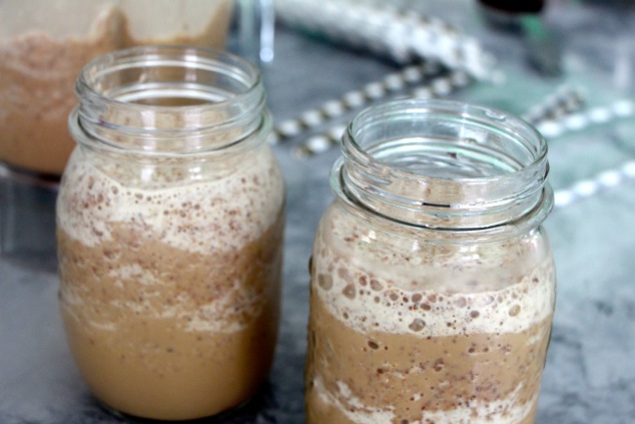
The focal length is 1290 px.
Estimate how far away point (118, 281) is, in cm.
44.5
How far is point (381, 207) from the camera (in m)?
0.413
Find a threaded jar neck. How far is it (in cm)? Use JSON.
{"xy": [444, 165], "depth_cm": 46.4}
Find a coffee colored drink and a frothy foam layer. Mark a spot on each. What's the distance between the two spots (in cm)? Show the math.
Coffee colored drink: at (172, 287), depth: about 44.4 cm
Frothy foam layer: at (429, 283), depth: about 40.5 cm
Offset in the image plane: about 8.5 cm
Depth offset = 44.4 - 40.5 = 3.9 cm
Straight-line distance = sqrt(offset in the image plane^2 + depth offset^2) = sqrt(8.5^2 + 3.9^2) = 9.4 cm
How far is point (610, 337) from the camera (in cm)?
55.9
